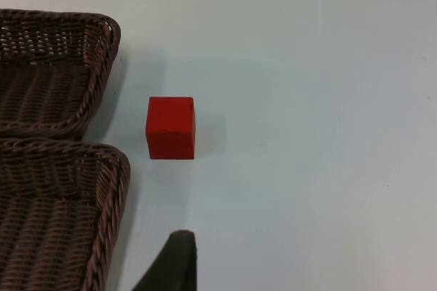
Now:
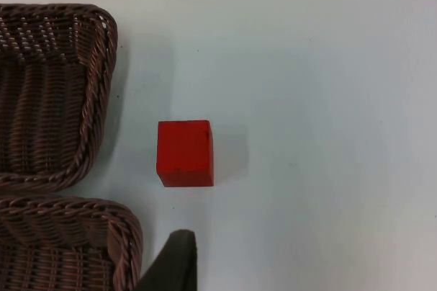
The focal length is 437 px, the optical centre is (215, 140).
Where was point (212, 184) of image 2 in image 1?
[192, 157]
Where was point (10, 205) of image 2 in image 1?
[14, 145]
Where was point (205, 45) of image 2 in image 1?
[192, 60]
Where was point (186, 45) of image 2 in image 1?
[176, 60]
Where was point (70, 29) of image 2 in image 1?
[80, 33]
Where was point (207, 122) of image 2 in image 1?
[192, 98]
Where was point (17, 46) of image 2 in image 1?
[33, 48]
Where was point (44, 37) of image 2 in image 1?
[58, 40]
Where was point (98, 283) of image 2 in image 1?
[83, 225]
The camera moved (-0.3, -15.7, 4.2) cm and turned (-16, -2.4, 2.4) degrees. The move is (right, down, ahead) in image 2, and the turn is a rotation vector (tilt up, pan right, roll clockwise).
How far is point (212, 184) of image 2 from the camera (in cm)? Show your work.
In image 1: (192, 157)
Lens distortion: small
Without the rotation = (192, 157) rotated by (16, 2.4, -2.4) degrees = (208, 34)
Shift in y = 34 - 184 = -150 px
Pixels from centre = 34 - 140 = -106 px
Depth = (focal length · move down - pixels from centre · move ahead) / shift = (437 · (-15.7) - (-106) · 4.2) / (-150) = (-6860.9 - (-445.2)) / (-150) = -6415.7 / (-150) = 42.8 cm
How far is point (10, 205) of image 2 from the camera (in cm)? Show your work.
In image 1: (14, 145)
Lens distortion: small
Without the rotation = (14, 145) rotated by (16, 2.4, -2.4) degrees = (27, 30)
Shift in y = 30 - 205 = -175 px
Pixels from centre = 30 - 140 = -110 px
Depth = (focal length · move down - pixels from centre · move ahead) / shift = (437 · (-15.7) - (-110) · 4.2) / (-175) = (-6860.9 - (-462)) / (-175) = -6398.9 / (-175) = 36.6 cm
